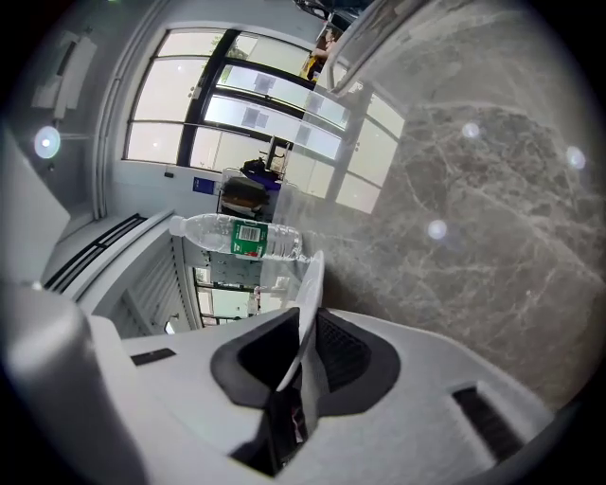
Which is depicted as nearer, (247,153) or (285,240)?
(285,240)

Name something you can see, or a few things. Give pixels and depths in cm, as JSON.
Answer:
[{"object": "bottle", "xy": [238, 238], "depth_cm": 23.3}]

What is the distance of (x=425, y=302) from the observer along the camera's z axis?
75mm

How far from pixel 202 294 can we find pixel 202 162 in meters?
4.125

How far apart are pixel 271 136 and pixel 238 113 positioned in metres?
0.983

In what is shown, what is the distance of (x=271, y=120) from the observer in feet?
9.035

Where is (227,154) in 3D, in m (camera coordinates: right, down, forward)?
(-1.796, -1.959, 2.833)

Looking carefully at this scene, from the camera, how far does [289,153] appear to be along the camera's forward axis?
3.144m

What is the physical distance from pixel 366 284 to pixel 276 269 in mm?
369

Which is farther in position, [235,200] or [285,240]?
[235,200]

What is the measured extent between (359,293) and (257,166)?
3093mm

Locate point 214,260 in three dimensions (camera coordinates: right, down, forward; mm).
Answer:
(-2158, 543, 3077)

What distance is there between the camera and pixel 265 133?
2859mm

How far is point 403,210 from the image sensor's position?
10.3 centimetres

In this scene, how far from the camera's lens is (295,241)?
0.281m

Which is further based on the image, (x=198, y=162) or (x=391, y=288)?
(x=198, y=162)

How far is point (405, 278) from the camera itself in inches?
3.66

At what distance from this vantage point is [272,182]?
9.194 feet
